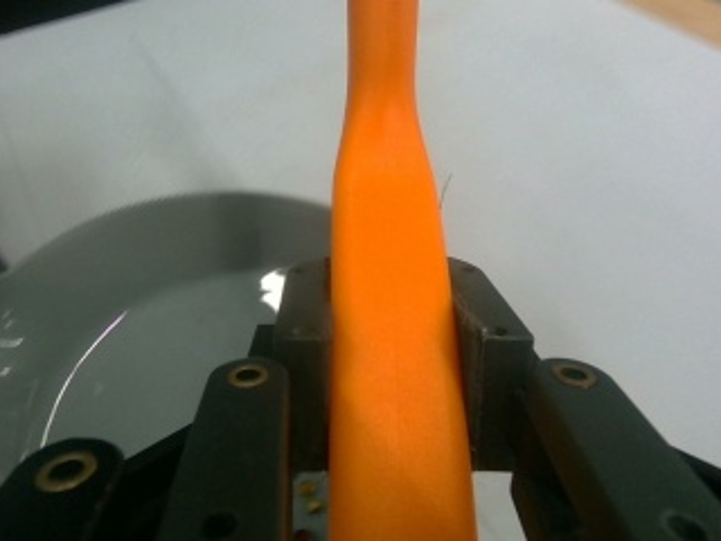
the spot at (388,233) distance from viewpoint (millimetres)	96
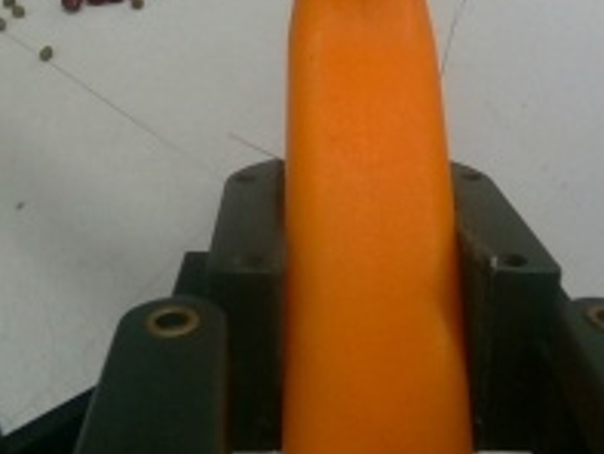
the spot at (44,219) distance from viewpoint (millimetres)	205
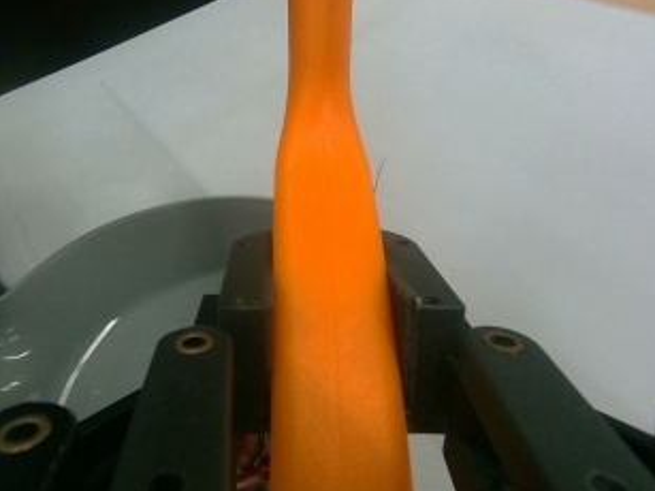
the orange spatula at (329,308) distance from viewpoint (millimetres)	84
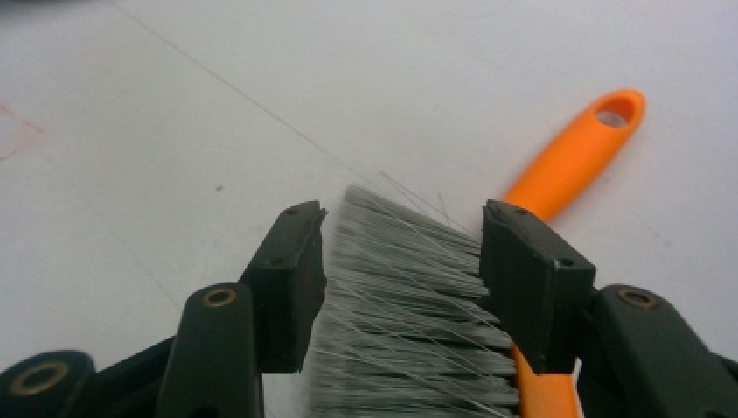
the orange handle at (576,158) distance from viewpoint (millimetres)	169
